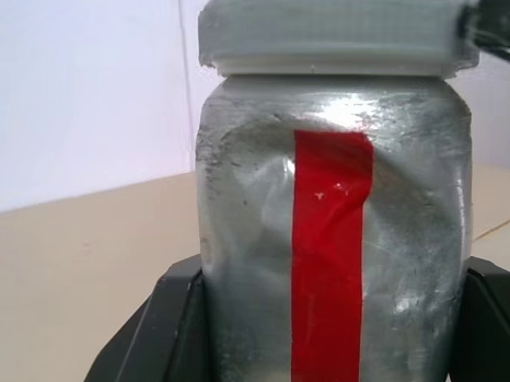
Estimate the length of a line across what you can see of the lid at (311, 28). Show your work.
Physical size ≈ 4.0 cm
Opposite edges: (199, 28), (464, 29)
Apparent size = √((464 - 199)² + (29 - 28)²) = 265 px
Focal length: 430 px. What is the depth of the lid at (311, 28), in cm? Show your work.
Distance from the camera = focal length × physical size / apparent size = 430 × 4.0 / 265 = 6.5 cm
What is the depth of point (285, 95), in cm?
6.5
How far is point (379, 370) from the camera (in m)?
0.07
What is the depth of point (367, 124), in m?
0.06
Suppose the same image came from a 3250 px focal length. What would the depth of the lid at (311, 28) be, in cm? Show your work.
Distance from the camera = focal length × physical size / apparent size = 3250 × 4.0 / 265 = 49.1 cm
